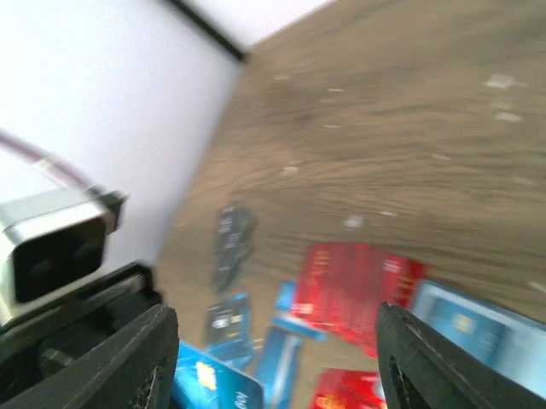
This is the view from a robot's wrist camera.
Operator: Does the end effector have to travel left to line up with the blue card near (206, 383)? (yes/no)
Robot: Yes
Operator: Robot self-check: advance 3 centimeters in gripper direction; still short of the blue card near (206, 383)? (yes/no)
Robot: No
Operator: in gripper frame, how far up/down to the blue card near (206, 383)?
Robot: 4.6 centimeters down
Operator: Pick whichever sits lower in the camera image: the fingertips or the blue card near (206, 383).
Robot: The blue card near (206, 383)
